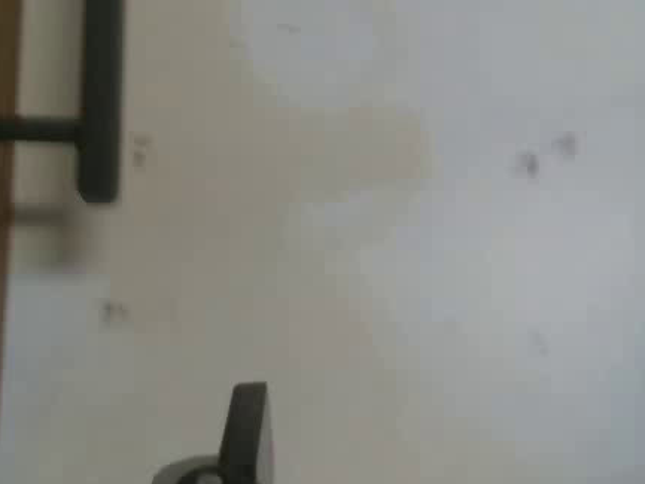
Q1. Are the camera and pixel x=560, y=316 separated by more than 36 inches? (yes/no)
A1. No.

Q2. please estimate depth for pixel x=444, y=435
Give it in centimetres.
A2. 38.7 centimetres.

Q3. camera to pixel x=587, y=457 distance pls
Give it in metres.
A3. I'd say 0.389 metres.

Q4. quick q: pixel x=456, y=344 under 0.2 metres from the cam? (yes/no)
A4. No.

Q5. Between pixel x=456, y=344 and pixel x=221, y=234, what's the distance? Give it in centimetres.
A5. I'd say 11.5 centimetres.

